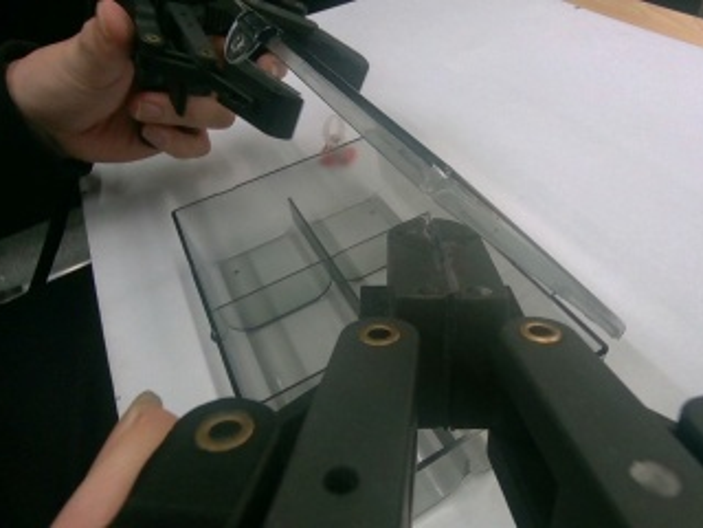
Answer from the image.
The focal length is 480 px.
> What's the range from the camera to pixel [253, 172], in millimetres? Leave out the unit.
350
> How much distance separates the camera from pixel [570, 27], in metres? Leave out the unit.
0.444
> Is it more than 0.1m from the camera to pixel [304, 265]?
Yes.
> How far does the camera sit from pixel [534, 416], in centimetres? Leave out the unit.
5.9
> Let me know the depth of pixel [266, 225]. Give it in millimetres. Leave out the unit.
297
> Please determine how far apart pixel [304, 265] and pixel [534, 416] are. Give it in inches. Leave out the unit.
8.6
